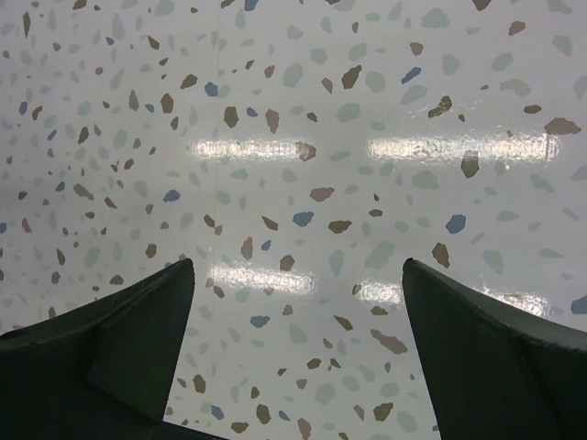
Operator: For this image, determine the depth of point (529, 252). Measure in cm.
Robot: 25.6 cm
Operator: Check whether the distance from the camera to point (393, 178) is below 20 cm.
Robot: no
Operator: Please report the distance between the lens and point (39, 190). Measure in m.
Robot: 0.405 m
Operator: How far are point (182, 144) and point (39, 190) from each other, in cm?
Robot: 19.9 cm
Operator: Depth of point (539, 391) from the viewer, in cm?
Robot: 6.4 cm
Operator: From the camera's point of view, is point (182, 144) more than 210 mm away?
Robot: yes
